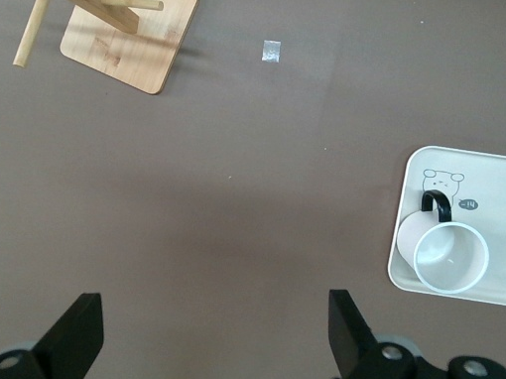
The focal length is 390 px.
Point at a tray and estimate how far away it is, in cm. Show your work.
Location: (500, 194)
Endpoints: (470, 299), (491, 155)
Span in the image = √((491 - 470)² + (299 - 155)²) = 146 px
Physical span ≈ 21.8 cm
Depth = focal length · physical span / span in the image = 390 · 21.8 / 146 = 58.2 cm
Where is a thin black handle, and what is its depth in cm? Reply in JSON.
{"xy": [430, 195], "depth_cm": 53.7}
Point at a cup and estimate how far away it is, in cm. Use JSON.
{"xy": [444, 250], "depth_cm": 56.7}
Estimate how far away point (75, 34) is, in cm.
55.8
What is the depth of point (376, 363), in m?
0.10
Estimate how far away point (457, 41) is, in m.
0.54
